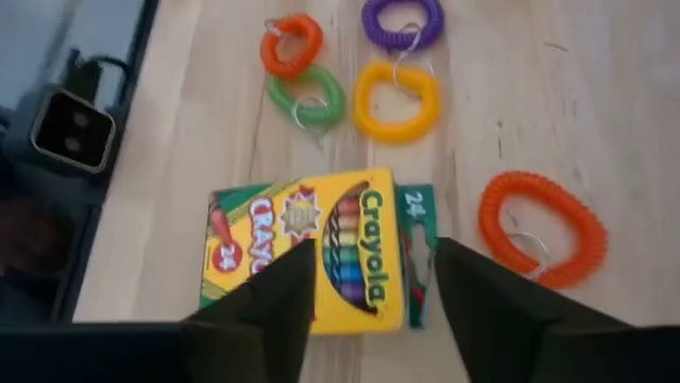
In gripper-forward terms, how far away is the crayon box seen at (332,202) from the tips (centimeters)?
Approx. 6.0 cm.
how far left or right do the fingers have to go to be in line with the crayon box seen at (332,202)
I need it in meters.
It comes to 0.015 m left.
